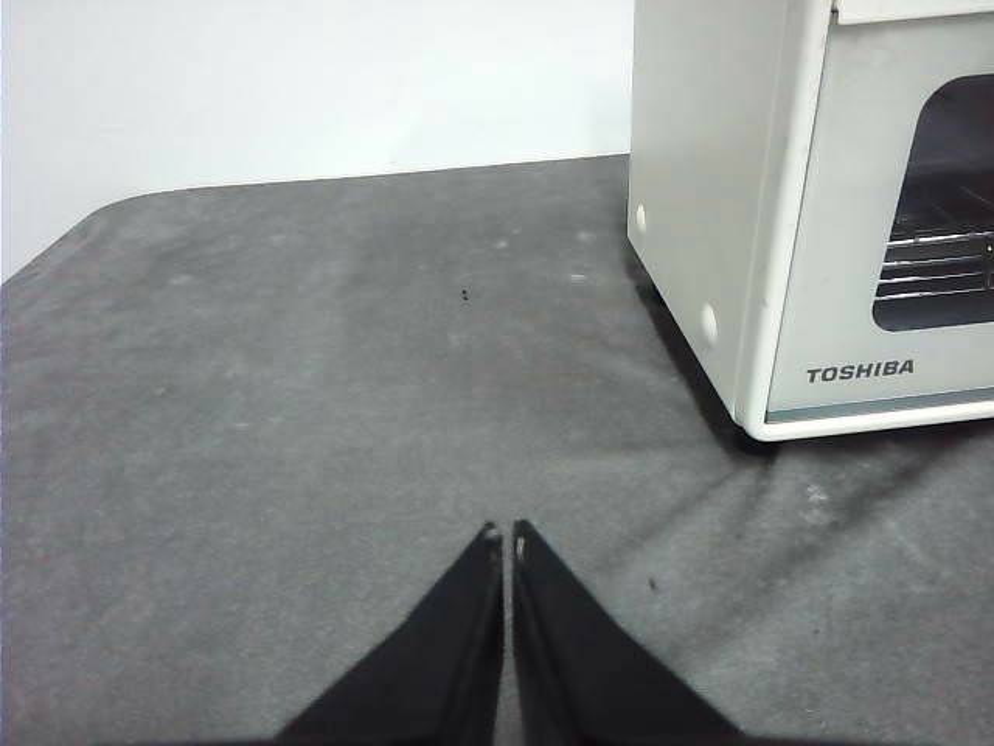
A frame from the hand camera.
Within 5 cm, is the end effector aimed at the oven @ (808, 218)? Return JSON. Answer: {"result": false}
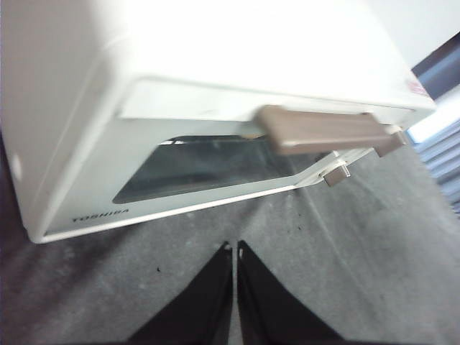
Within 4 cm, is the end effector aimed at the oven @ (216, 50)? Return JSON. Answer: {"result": false}
